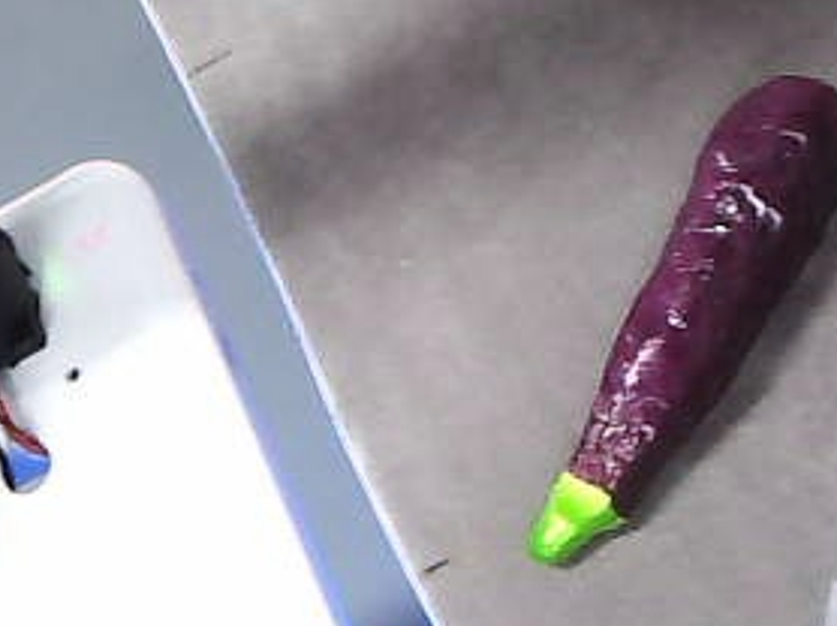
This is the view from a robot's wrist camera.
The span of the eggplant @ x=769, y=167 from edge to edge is 4 cm.
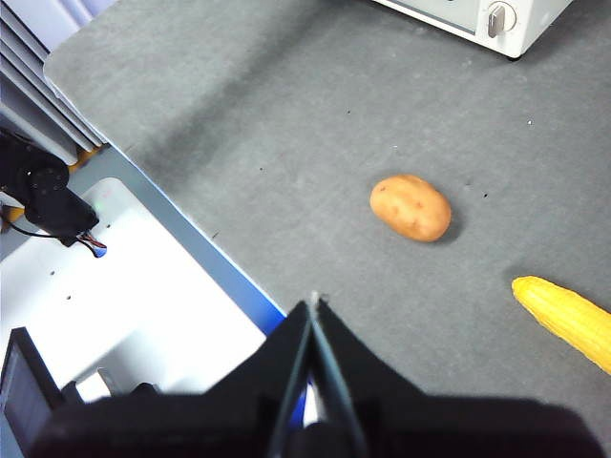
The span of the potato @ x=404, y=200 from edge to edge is 6 cm.
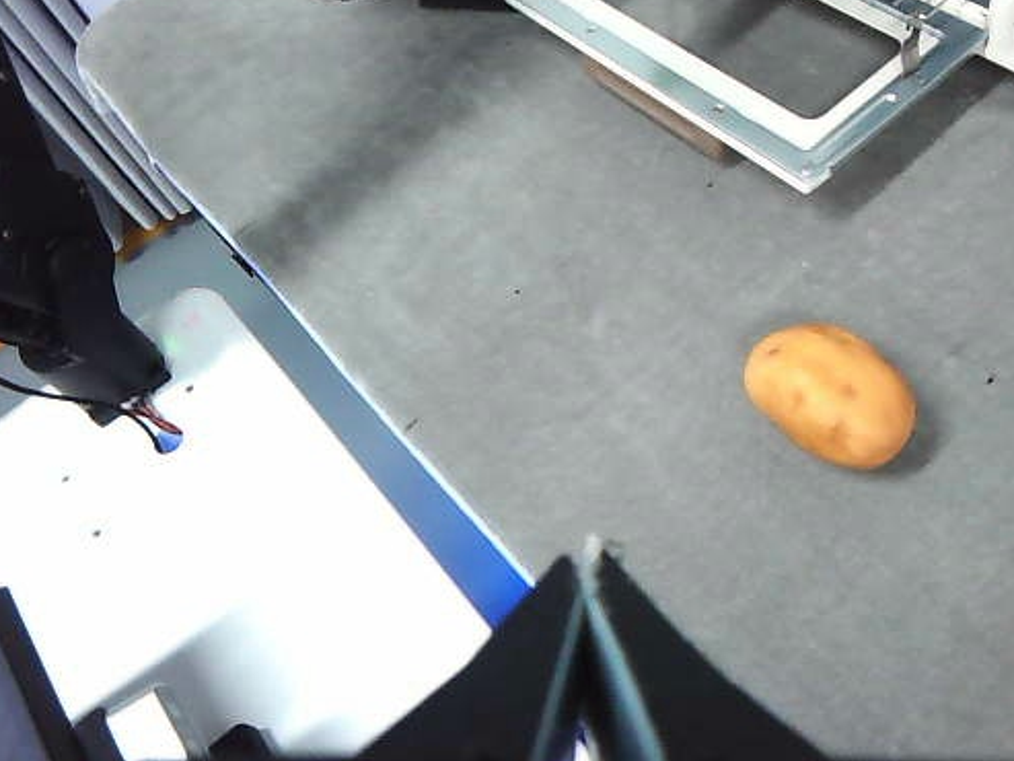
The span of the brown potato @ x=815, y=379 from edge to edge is 6 cm.
